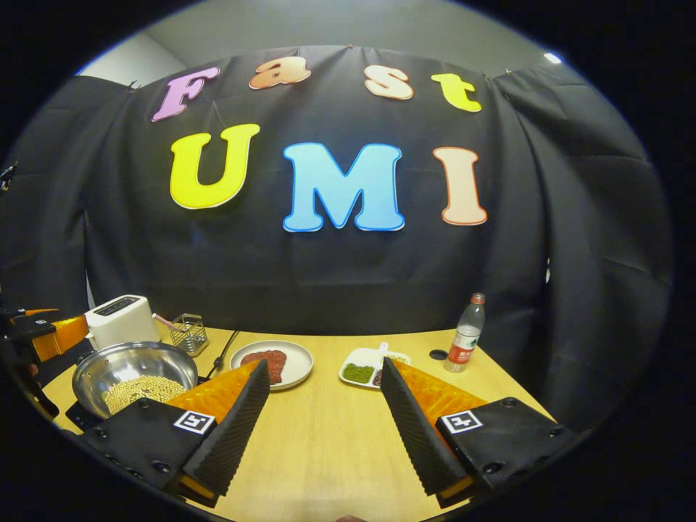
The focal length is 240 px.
Prompt: Range to the point at x=204, y=167? (Unit: inches) Tell me briefly.
Response: Close to 23.9 inches.

Prompt: In terms of distance from the camera, does the plastic bottle located at x=466, y=333 exceed the point at x=375, y=178?
Response: nope

Prompt: Using depth, how far is the point at x=375, y=178 from the plastic bottle located at x=466, y=333? (Unit: inches) Tell me briefly.
Response: Around 21.6 inches, point to point.

Prompt: Find the distance between the point at x=309, y=222 and the point at x=502, y=260. (Unit: inches) Tell me briefly.
Response: Estimated: 27.2 inches.

Prompt: i need the depth for the point at x=152, y=293
(Unit: inches) Tell me briefly.
Response: Looks like 24.0 inches.

Prompt: Is the point at x=237, y=141 nearer than 10 inches to the camera or not?
Response: nope

Prompt: At what distance from the camera does the point at x=502, y=260 appear? (Unit: inches) Tell me briefly.
Response: Somewhere near 28.5 inches.

